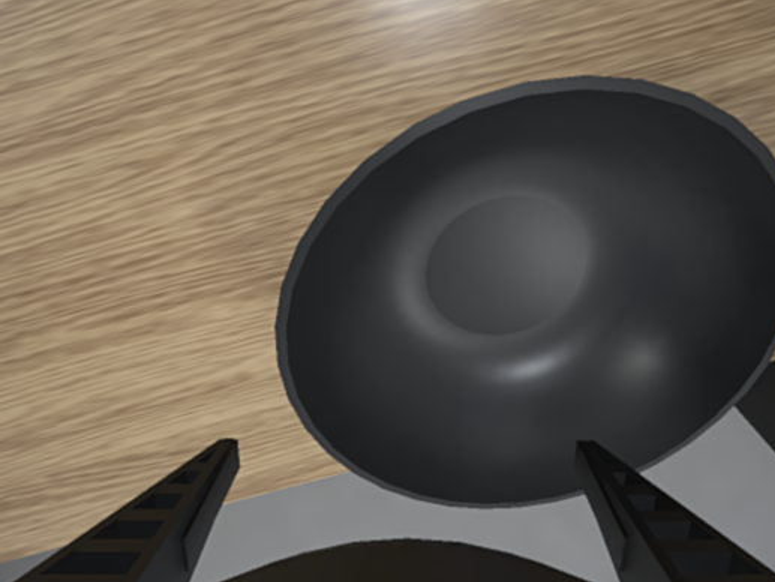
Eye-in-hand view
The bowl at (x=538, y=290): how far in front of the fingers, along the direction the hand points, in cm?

7.3cm

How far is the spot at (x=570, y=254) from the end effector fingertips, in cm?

9.6cm

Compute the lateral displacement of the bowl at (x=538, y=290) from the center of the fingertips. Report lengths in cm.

right: 5.0cm

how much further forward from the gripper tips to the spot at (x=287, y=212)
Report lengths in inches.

2.4in

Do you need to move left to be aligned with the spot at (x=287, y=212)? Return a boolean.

true

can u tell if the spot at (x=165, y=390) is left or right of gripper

left

